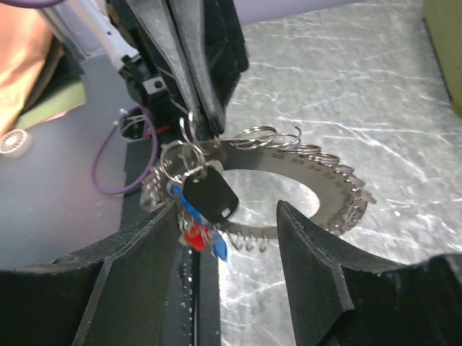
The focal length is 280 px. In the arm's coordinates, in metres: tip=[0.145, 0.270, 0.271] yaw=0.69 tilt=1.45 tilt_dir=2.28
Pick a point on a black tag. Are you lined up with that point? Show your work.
Black tag: at (211, 194)
Where the gripper would land if it went straight down: (227, 210)
Gap right in the picture ~ -0.007 m
Gap up in the picture ~ 0.004 m
Picture right, in the arm's axes = (cos(yaw), sin(yaw)) = (cos(0.69), sin(0.69)) = (0.771, 0.637)
Picture up, in the arm's axes = (-sin(yaw), cos(yaw)) = (-0.637, 0.771)
Move = gap right * picture right + gap up * picture up = -0.007 * (0.771, 0.637) + 0.004 * (-0.637, 0.771) = (-0.008, -0.001) m
New position = tip + move = (0.145, 0.270) + (-0.008, -0.001) = (0.137, 0.269) m
Distance to move = sqrt((-0.008)**2 + (-0.001)**2) = 0.008 m
Lined up (within 0.02 m)? 0.008 < 0.02, so yes
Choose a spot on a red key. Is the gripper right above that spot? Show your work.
Red key: at (195, 238)
Where the gripper would land if it went straight down: (227, 210)
Gap right in the picture ~ -0.019 m
Gap up in the picture ~ -0.013 m
Picture right, in the arm's axes = (cos(yaw), sin(yaw)) = (cos(0.69), sin(0.69)) = (0.771, 0.637)
Picture up, in the arm's axes = (-sin(yaw), cos(yaw)) = (-0.637, 0.771)
Move = gap right * picture right + gap up * picture up = -0.019 * (0.771, 0.637) + (-0.013) * (-0.637, 0.771) = (-0.006, -0.022) m
New position = tip + move = (0.145, 0.270) + (-0.006, -0.022) = (0.139, 0.248) m
Distance to move = sqrt((-0.006)**2 + (-0.022)**2) = 0.023 m
Lined up (within 0.02 m)? 0.023 >= 0.02, so no
